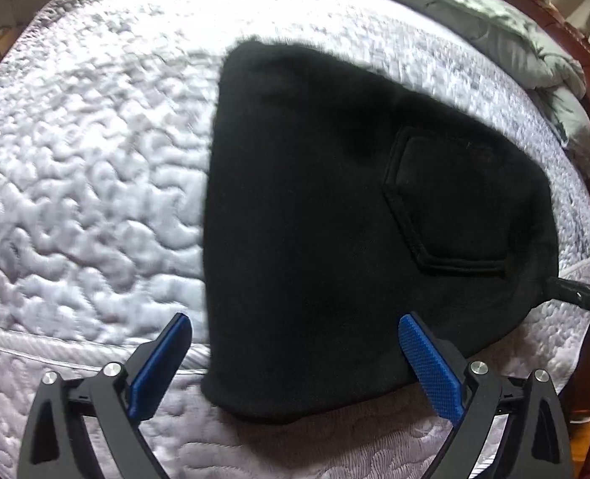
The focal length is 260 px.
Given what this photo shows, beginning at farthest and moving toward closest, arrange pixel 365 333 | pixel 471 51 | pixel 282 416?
pixel 471 51 → pixel 365 333 → pixel 282 416

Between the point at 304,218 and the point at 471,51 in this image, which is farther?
the point at 471,51

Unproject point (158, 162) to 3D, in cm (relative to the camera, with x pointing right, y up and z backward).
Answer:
(-8.3, 4.7, -13.7)

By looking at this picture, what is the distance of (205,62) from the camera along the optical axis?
0.181 meters

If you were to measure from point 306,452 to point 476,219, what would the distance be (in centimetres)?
17.7

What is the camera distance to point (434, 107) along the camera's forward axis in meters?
0.146

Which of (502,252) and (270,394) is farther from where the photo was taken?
(502,252)

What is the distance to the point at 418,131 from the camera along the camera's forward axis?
147mm

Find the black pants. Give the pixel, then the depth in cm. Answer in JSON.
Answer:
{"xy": [337, 227], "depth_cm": 12.3}

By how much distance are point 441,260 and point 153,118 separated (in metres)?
0.208

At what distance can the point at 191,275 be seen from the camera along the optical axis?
12.4cm

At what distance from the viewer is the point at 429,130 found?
148 millimetres

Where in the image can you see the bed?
(76, 173)

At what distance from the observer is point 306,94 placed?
0.129m

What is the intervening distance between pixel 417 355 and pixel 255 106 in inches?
5.57

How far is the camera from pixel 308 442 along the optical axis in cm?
10.9

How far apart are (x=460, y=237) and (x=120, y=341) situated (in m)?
0.203

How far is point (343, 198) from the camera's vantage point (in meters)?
0.127

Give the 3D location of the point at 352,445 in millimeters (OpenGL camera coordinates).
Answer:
(34, -120, -112)
